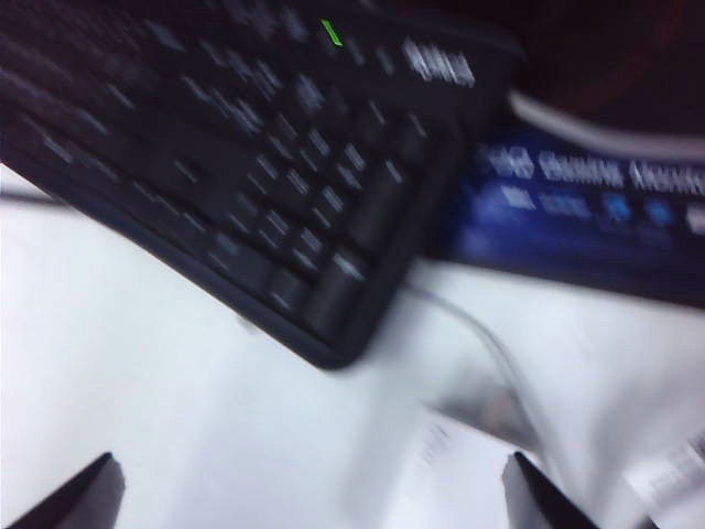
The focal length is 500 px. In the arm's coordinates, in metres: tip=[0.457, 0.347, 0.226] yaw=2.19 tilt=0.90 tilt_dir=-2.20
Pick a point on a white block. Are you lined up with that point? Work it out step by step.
White block: pixel (446, 468)
Where the gripper would land if lowered straight down: (430, 437)
Error right in the picture ≈ 0.006 m
Error up in the picture ≈ -0.009 m
Picture right, in the arm's axes = (cos(yaw), sin(yaw)) = (cos(2.19), sin(2.19)) = (-0.580, 0.814)
Picture up, in the arm's axes = (-sin(yaw), cos(yaw)) = (-0.814, -0.580)
Move = error right · picture right + error up · picture up = 0.006 · (-0.580, 0.814) + (-0.009) · (-0.814, -0.580) = (0.004, 0.010) m
Target = tip + move = (0.457, 0.347) + (0.004, 0.010) = (0.461, 0.357) m
Length of the move = √(0.004² + 0.010²) = 0.011 m
Lined up (within 0.02 m)? 0.011 < 0.02, so yes
